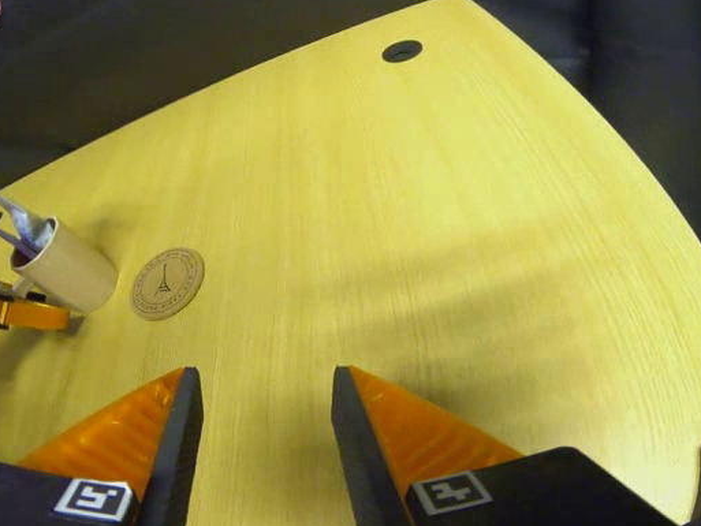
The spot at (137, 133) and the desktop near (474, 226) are 573 mm apart.
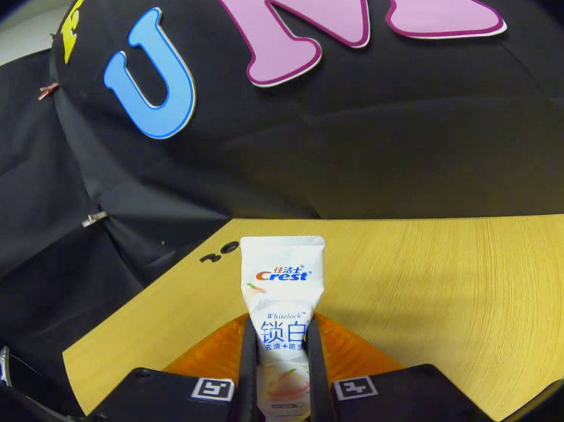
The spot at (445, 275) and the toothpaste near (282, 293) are 253 mm apart.
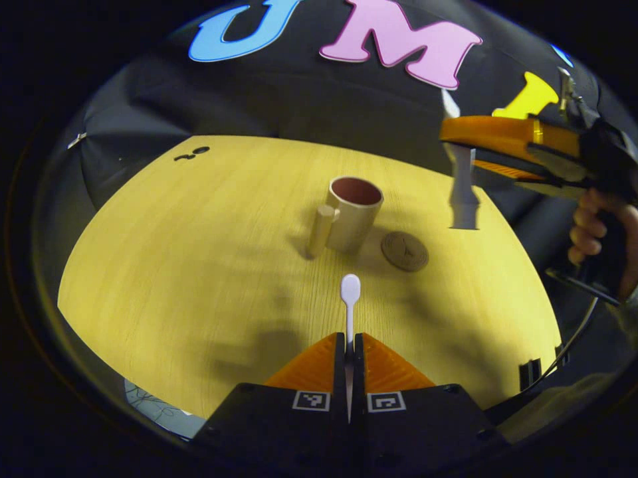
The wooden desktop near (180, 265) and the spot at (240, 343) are 160 mm apart.
